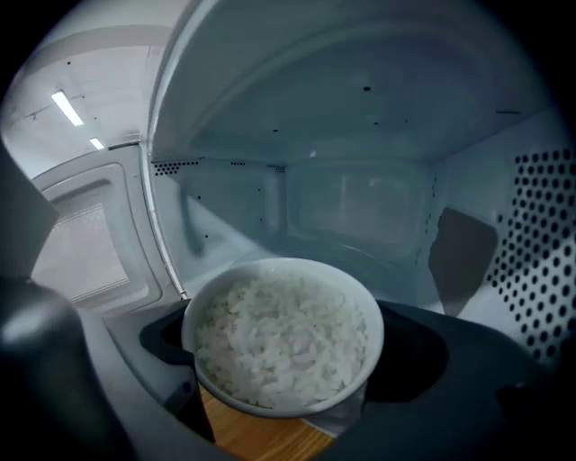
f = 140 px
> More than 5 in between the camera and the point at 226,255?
yes
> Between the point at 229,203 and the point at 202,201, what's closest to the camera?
point at 202,201
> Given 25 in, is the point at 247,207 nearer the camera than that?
yes
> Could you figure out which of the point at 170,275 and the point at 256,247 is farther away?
point at 256,247
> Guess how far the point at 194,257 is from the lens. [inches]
7.1
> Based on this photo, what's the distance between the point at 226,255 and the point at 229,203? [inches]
3.7
